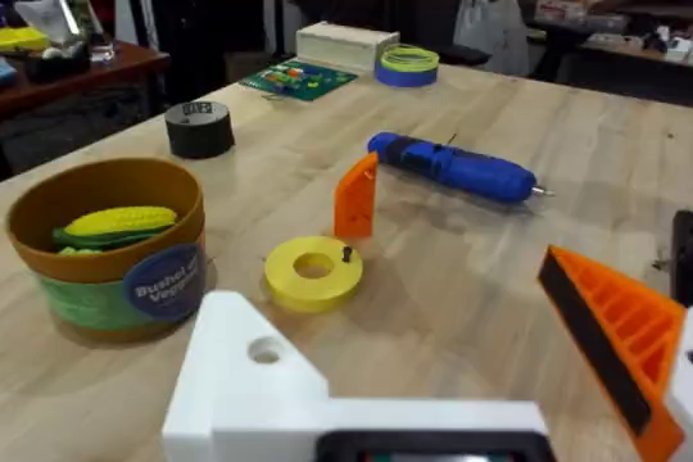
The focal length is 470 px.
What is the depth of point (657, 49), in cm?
139.5
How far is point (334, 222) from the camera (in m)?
0.478
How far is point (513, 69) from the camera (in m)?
1.477
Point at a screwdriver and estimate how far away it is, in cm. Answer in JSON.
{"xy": [472, 172], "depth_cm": 52.9}
